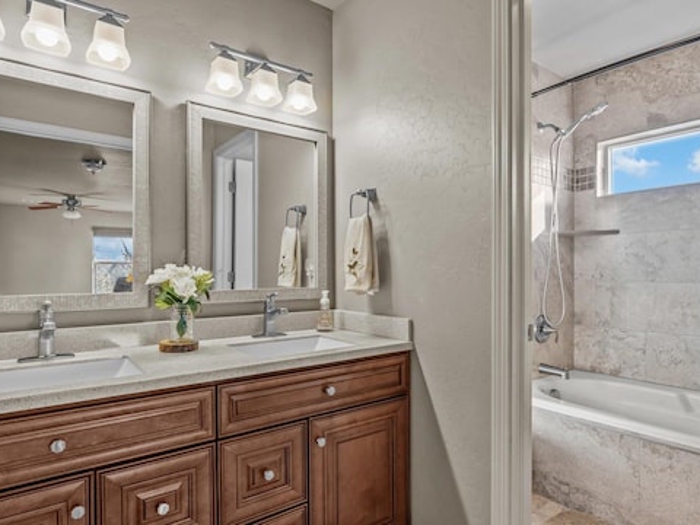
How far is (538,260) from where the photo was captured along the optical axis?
9.63ft

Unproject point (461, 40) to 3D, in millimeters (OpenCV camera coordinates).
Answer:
(421, -839, 1716)

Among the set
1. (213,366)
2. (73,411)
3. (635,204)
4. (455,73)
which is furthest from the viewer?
(635,204)

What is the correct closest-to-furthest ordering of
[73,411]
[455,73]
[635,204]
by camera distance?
[73,411]
[455,73]
[635,204]

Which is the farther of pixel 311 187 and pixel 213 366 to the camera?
pixel 311 187

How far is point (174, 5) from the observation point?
74.6 inches

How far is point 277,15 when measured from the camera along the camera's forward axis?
2194 mm

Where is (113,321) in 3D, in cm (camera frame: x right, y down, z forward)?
(-91, 23, 175)

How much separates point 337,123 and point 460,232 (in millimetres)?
977

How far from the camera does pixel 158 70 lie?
1860 millimetres

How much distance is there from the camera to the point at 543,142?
296 cm

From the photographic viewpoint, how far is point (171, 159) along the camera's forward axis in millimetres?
1893

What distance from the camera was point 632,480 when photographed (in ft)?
6.55

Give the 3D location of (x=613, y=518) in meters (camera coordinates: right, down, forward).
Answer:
(1.20, 1.17, 2.07)

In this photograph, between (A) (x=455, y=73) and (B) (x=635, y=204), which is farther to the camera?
(B) (x=635, y=204)

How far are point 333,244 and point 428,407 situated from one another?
36.7 inches

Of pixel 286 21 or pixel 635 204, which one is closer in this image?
pixel 286 21

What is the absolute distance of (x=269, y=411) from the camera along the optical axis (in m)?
1.51

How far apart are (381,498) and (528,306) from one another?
96 cm

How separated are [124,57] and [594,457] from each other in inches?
103

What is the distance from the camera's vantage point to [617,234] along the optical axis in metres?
2.94

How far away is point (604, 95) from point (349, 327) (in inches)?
92.4

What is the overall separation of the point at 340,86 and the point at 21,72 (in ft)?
4.37
